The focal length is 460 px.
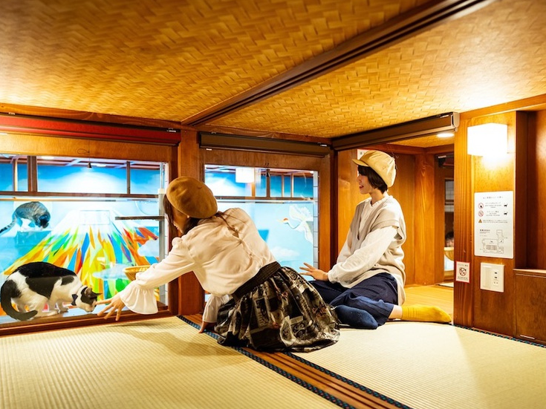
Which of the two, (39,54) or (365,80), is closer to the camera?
(39,54)

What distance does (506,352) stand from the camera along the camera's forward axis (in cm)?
278

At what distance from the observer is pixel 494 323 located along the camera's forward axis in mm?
3300

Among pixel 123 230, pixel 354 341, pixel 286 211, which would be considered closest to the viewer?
pixel 354 341

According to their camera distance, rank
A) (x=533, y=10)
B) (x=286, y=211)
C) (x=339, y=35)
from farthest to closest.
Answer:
(x=286, y=211), (x=339, y=35), (x=533, y=10)

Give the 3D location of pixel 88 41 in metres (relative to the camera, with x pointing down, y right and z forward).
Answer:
(-0.75, -0.86, 2.16)

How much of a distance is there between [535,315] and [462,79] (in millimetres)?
1670

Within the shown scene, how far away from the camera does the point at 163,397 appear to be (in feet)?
6.99

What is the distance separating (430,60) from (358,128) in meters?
1.92

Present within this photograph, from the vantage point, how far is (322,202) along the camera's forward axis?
477 cm

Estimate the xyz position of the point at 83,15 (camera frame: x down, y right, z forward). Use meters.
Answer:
(-0.76, -0.76, 1.88)

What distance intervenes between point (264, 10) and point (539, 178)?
248 centimetres

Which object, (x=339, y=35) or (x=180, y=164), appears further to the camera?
(x=180, y=164)

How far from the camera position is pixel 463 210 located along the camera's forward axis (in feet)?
11.5

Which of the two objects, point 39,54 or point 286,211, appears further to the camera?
point 286,211

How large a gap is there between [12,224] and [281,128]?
235cm

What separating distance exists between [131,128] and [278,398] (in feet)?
8.35

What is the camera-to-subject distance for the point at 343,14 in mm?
1876

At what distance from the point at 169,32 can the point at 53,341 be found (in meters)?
2.25

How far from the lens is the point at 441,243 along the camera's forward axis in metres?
5.53

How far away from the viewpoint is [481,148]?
3264mm

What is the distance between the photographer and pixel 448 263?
228 inches

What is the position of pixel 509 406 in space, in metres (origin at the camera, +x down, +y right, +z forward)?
(0.89, 1.05, 1.97)
